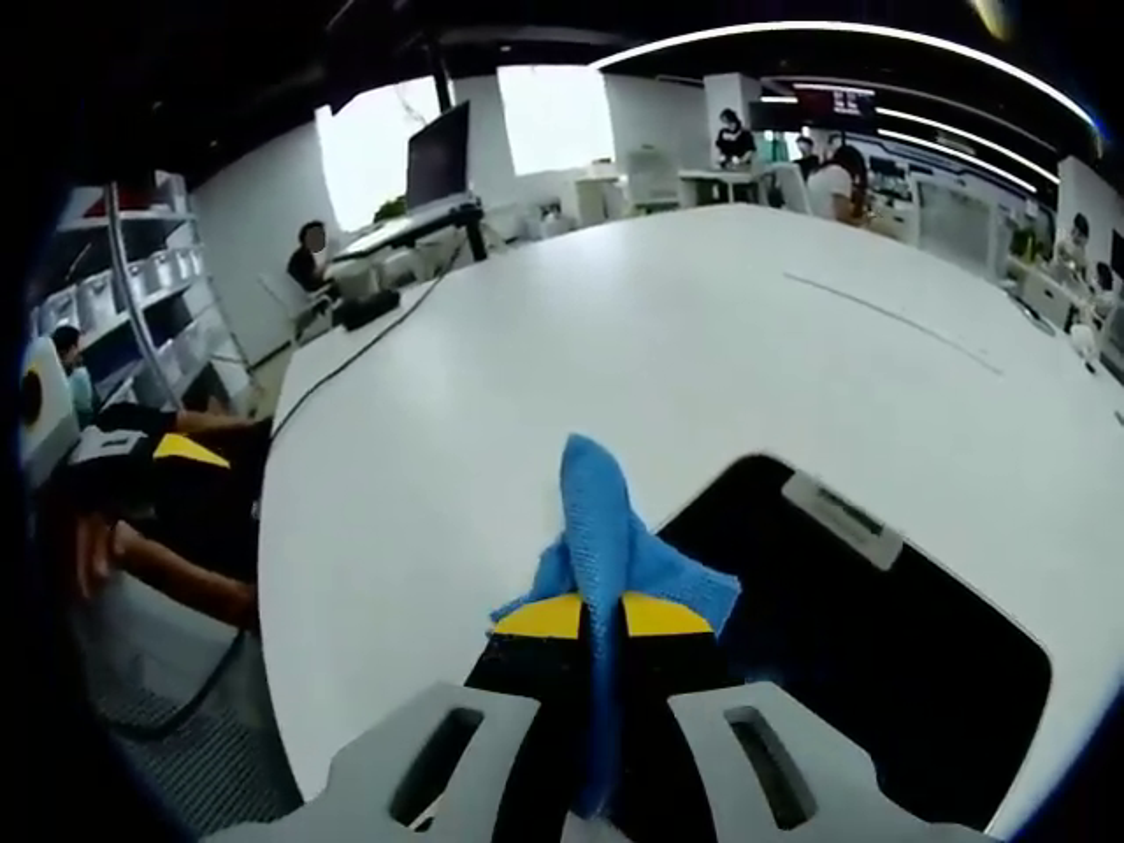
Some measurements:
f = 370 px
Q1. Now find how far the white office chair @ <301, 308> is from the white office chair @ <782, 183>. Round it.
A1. 300 cm

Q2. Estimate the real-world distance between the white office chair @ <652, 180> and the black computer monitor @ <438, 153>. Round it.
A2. 311 cm

